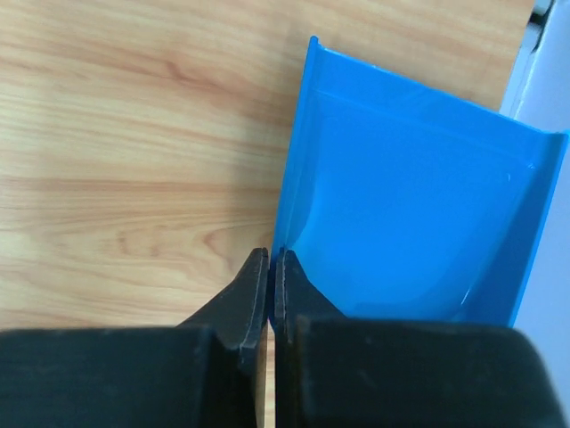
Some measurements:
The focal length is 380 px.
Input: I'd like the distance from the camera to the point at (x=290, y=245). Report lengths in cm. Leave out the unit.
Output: 16.3
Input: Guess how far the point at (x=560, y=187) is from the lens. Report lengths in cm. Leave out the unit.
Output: 21.7
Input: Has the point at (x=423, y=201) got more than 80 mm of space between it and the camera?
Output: yep
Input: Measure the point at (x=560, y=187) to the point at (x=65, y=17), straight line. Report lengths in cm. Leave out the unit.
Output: 24.9
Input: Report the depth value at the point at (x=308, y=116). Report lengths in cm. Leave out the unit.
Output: 15.2
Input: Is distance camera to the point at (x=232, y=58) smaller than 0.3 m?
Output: yep
